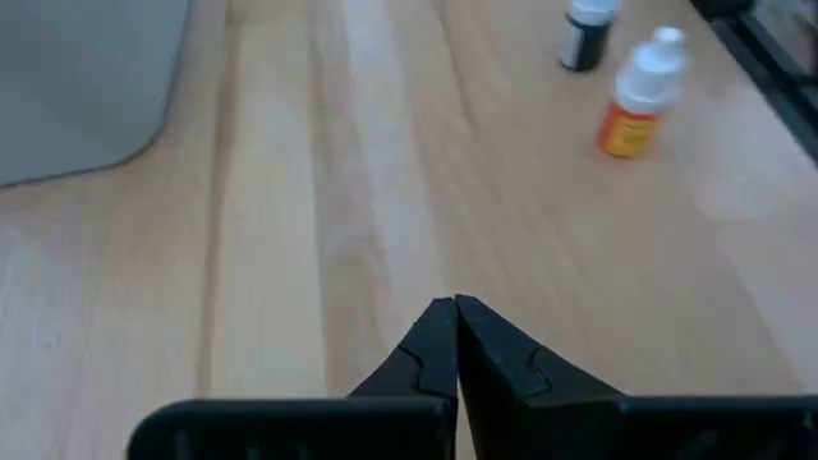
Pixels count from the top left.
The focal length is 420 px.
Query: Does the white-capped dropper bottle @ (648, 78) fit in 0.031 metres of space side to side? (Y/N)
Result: Y.
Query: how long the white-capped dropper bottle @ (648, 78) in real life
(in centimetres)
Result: 4.5 centimetres.
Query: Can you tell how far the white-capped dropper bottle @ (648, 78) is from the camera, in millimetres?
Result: 125 millimetres.
